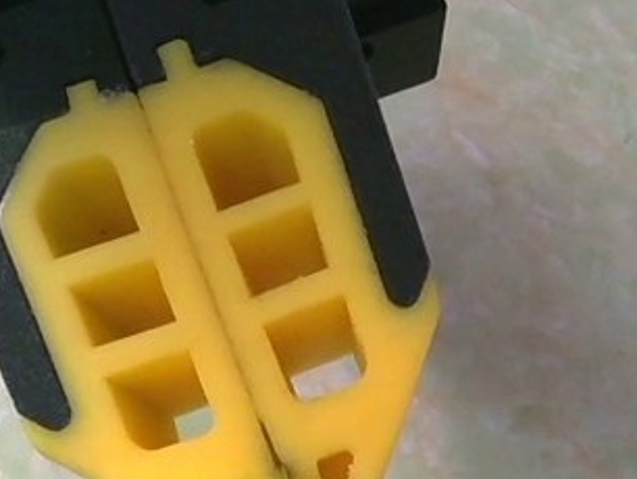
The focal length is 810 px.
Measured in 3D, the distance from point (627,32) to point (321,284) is 18.3 inches.
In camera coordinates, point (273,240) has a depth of 3.8 inches.
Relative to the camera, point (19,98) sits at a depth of 3.7 inches.
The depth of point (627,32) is 19.6 inches.
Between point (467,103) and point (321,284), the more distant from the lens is point (467,103).
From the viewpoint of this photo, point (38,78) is 3.8 inches away.
